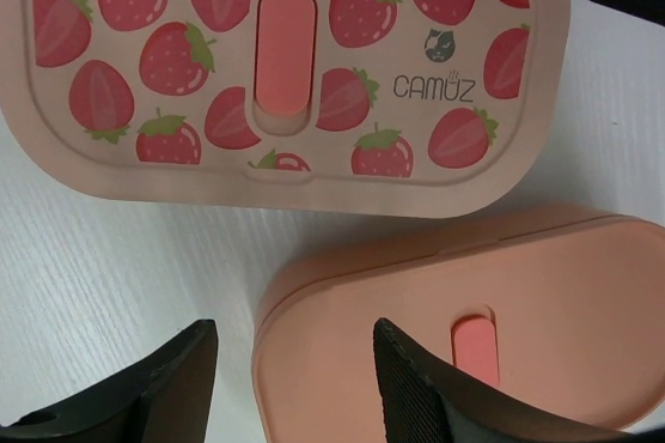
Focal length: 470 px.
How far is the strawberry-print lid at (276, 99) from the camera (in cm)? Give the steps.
Real span ≈ 18.4 cm
Edges: (0, 99), (554, 99)
Span in the image = 554 − 0 = 554 px
Distance from the camera = focal length × real span / span in the image = 470 × 18.4 / 554 = 15.6 cm
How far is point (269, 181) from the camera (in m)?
0.160
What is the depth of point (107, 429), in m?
0.068
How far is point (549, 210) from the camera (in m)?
0.216
